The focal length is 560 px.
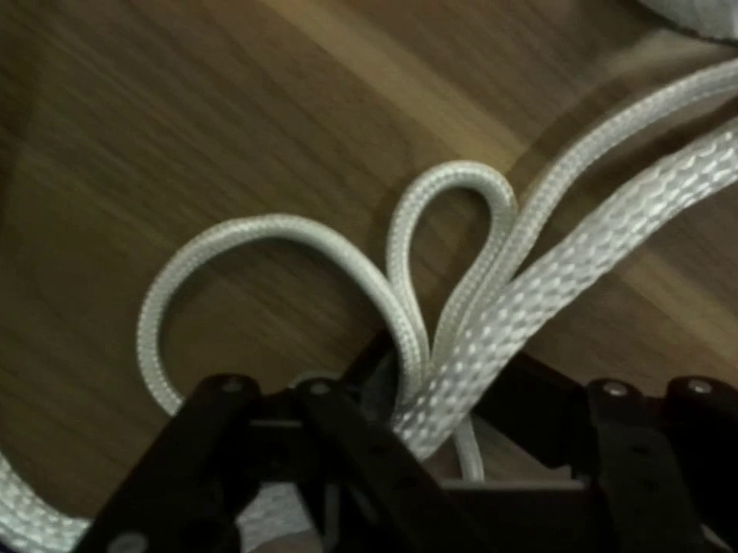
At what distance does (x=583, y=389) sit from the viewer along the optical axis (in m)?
0.127

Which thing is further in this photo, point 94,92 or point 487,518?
point 94,92

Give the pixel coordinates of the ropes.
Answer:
[604,234]

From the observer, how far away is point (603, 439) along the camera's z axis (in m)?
0.101

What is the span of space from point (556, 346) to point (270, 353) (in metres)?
0.085

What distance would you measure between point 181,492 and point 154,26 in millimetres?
111

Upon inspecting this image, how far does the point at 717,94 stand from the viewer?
149 millimetres

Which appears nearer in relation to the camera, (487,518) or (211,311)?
(487,518)

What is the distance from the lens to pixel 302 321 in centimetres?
16.4

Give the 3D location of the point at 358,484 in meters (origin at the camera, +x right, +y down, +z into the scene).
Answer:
(-0.002, 0.034, 0.093)

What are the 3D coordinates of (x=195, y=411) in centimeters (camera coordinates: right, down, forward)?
(-3.5, 2.7, 11.0)

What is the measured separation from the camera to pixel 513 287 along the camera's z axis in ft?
0.479

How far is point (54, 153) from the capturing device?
0.476ft

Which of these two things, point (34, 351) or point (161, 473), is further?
point (34, 351)

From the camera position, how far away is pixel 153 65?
0.458 feet

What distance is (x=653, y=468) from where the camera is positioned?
0.311 ft

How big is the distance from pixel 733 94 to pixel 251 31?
0.122 m

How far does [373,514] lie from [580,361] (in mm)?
105
